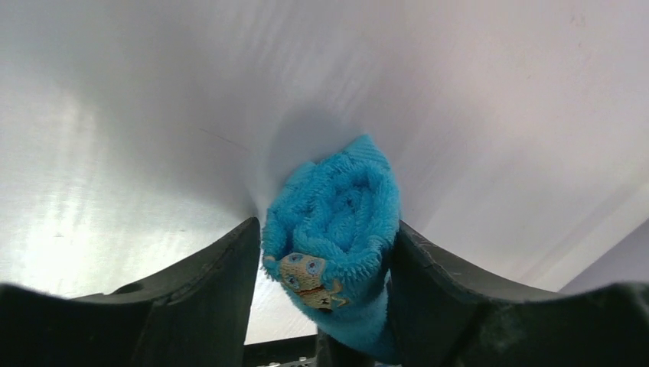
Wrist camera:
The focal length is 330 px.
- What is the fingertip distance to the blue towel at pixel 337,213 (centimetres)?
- 2.1cm
